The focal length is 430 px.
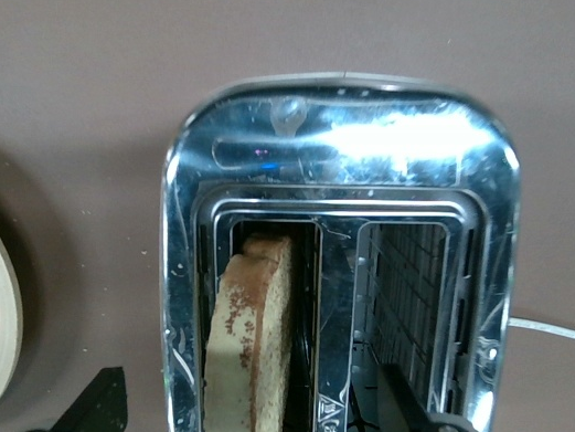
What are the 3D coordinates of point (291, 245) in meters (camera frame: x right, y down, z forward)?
(0.002, 0.014, 0.197)

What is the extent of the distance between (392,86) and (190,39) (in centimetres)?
21.4

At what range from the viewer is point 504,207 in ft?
0.57

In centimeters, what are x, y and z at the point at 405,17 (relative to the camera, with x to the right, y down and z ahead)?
(9.0, -15.1, 32.5)

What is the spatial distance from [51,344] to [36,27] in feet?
0.88

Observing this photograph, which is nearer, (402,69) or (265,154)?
(265,154)

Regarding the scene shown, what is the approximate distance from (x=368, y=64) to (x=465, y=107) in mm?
182

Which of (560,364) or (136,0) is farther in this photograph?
(560,364)

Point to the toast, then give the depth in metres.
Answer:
(248, 348), 0.150 metres

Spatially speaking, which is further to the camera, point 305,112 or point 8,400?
point 8,400

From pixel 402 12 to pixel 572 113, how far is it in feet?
0.52

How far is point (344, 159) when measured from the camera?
0.17m

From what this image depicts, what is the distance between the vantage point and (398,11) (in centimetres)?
32.4

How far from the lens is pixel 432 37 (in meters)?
0.33

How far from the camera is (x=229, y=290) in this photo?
16.0 centimetres

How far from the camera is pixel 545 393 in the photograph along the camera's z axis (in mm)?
397

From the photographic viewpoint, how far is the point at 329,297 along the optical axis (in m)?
0.18

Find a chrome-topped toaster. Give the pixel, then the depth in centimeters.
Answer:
(345, 149), 16.5 centimeters

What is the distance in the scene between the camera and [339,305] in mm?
180
